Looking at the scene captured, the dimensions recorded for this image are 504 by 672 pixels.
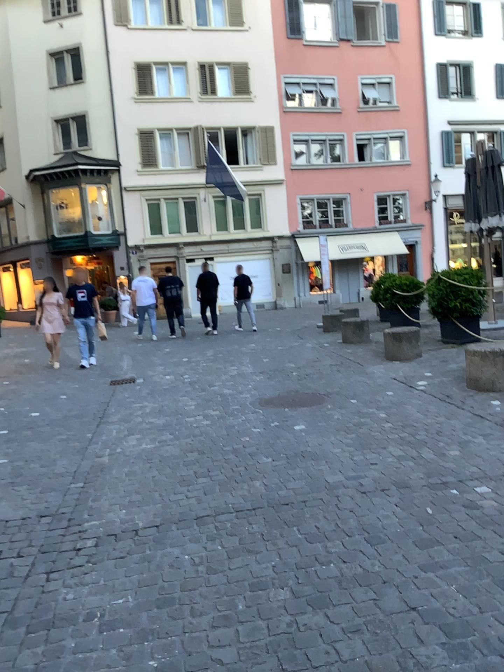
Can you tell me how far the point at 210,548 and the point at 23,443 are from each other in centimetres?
284

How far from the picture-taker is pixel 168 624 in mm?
2131

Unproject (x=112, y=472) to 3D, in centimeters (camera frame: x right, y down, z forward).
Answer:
(-98, 102, 398)

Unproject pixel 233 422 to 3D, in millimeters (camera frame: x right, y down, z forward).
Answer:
(-153, 833, 4977)

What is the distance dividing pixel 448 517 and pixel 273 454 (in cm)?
148

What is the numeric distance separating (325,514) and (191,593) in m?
0.89

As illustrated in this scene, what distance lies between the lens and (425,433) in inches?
164

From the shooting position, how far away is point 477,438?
156 inches

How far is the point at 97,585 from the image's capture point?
2.47 meters

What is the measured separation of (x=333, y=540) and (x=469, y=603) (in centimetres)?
70

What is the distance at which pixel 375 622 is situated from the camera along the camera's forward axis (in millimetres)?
2014

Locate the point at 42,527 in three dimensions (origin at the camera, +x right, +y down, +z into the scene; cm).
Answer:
(-117, 112, 316)

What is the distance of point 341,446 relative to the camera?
404cm

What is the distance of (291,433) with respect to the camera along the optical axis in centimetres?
449

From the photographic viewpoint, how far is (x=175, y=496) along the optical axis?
3.41 meters

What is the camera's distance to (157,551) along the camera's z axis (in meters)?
2.73
